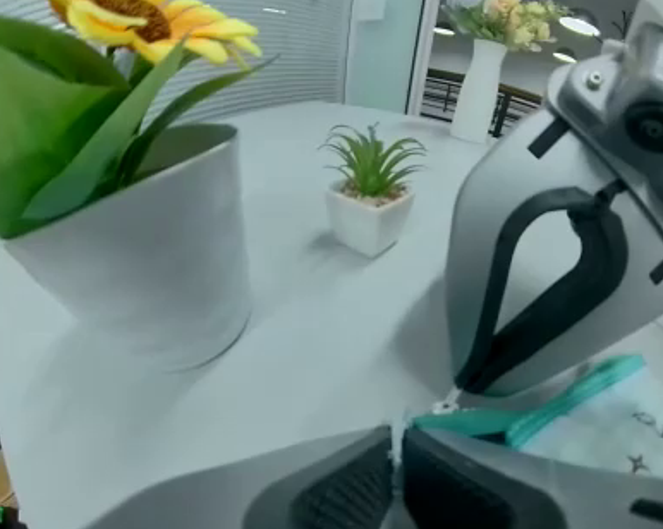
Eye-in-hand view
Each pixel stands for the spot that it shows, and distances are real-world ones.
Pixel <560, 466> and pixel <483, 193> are 9.2 cm apart.
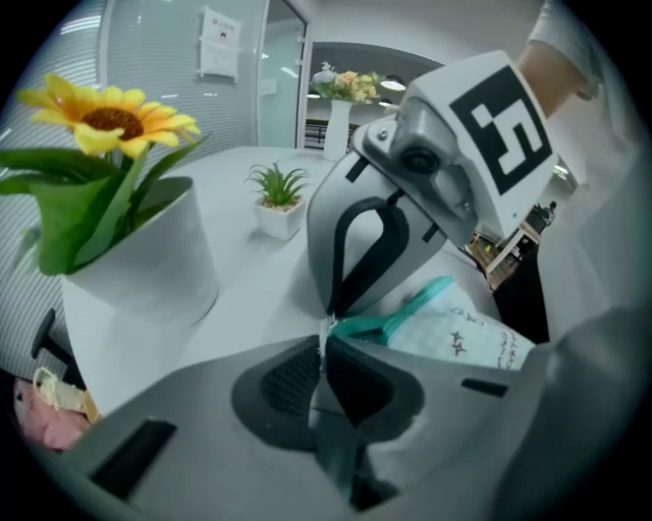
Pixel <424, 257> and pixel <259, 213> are 17.1 cm apart.
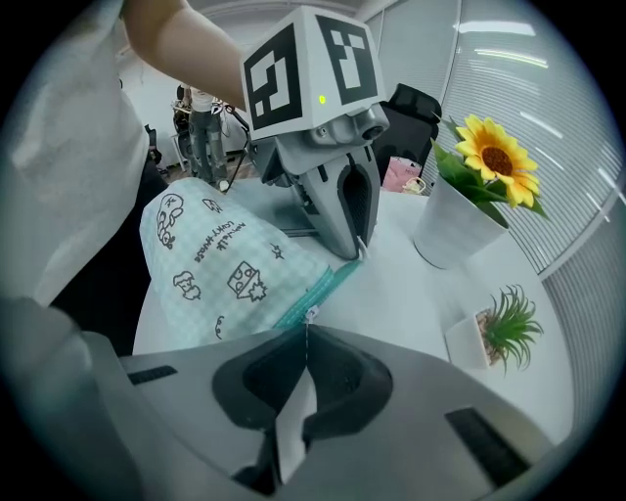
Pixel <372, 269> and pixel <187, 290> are 17.7 cm apart.
